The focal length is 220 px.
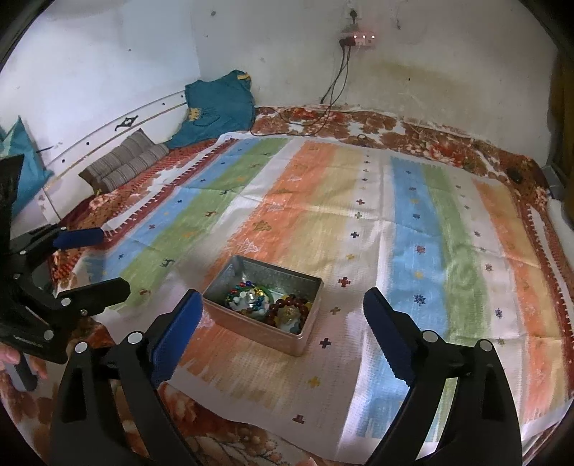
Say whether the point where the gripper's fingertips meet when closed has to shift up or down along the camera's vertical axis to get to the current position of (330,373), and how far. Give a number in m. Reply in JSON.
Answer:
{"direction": "down", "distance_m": 0.138}

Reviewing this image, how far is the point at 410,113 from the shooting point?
825 millimetres

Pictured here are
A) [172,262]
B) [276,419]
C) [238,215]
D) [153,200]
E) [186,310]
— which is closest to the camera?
[186,310]

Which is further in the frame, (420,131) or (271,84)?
(271,84)

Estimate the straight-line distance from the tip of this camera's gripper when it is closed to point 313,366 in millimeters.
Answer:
181

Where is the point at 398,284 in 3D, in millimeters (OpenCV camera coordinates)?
(191, 86, 337)

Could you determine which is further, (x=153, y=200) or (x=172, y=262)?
(x=153, y=200)

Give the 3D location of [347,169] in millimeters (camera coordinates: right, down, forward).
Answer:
(182, -195, 622)

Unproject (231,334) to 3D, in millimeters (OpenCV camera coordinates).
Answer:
(-80, 146, 293)

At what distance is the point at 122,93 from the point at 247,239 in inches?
41.39

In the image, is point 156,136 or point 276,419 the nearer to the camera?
point 276,419

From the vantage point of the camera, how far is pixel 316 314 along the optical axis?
0.952 ft

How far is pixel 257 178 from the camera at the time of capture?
1.997 ft

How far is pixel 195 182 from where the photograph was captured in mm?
629

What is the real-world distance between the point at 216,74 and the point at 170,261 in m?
1.268

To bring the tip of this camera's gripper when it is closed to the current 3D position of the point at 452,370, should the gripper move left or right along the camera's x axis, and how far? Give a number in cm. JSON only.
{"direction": "right", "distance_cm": 5.6}

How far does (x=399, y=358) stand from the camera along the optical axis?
0.228ft

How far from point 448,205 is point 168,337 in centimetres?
65.6

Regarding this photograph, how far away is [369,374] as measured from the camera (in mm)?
231

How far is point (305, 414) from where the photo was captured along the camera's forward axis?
190 mm

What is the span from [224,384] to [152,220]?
454 mm

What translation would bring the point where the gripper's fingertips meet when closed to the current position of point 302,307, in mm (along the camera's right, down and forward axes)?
(22, 70, 180)

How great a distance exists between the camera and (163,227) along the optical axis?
48.0cm

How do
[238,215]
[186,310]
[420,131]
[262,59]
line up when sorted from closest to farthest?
[186,310]
[238,215]
[420,131]
[262,59]

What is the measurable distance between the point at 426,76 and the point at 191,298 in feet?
3.815

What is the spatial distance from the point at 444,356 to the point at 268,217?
17.75 inches

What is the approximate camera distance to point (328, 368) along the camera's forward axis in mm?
239
